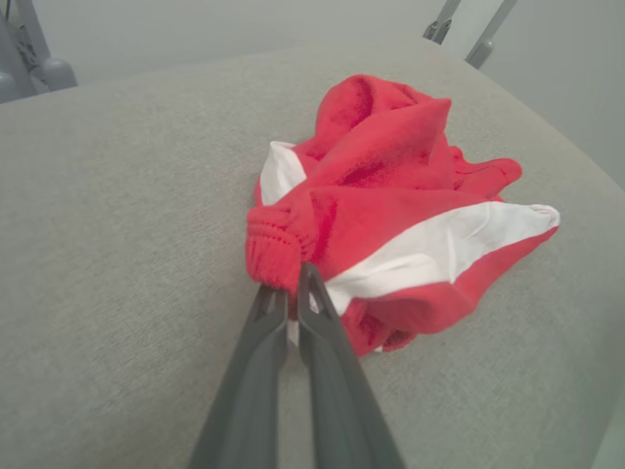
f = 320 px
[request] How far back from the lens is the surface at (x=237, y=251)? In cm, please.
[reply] The depth is 19.9 centimetres.
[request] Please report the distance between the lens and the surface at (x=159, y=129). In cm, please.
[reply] Estimated at 24.3 centimetres.
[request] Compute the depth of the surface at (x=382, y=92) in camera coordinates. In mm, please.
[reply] I'd estimate 200 millimetres.
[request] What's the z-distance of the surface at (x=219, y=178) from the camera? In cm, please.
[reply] Roughly 22.7 centimetres.
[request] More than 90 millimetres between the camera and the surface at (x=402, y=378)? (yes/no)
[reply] yes
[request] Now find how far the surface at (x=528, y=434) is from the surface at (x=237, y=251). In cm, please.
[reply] My estimate is 21.6 centimetres.
